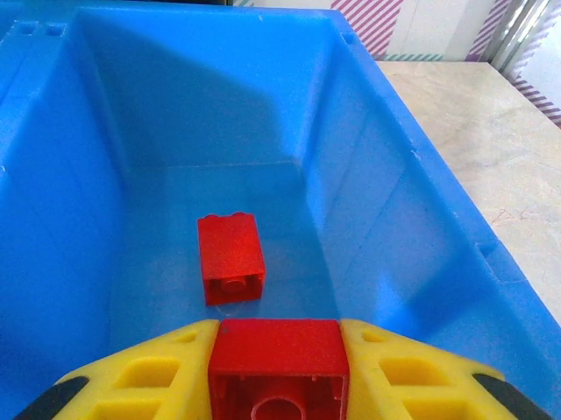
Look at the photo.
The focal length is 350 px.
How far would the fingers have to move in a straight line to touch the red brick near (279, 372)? Distance from the claw tips to the red brick near (279, 372) is estimated at 21 millimetres.
